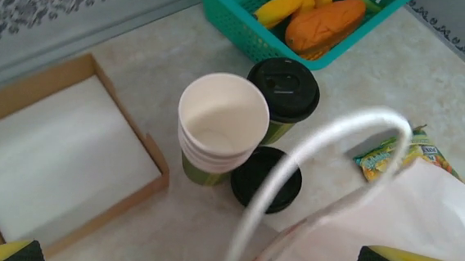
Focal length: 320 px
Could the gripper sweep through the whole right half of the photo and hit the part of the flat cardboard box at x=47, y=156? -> no
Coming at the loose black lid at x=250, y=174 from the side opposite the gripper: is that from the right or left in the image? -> right
